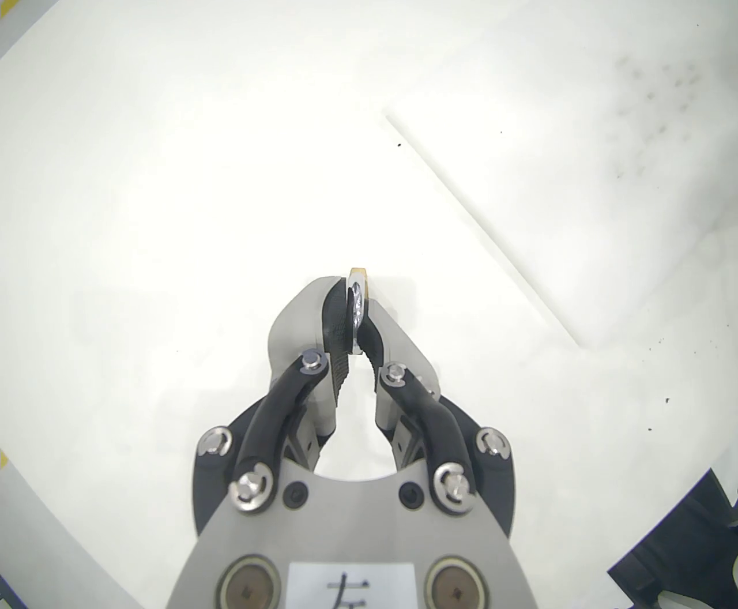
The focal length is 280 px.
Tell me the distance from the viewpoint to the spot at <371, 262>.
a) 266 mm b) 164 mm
b) 164 mm
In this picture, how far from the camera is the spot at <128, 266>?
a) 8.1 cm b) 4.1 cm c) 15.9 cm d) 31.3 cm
c) 15.9 cm
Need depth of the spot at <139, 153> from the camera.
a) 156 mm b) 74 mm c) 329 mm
a) 156 mm
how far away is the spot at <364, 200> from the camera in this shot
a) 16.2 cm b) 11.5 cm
a) 16.2 cm
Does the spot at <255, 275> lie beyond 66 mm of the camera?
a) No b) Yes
b) Yes
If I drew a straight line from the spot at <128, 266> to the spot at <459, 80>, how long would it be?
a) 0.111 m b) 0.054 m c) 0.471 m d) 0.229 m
d) 0.229 m
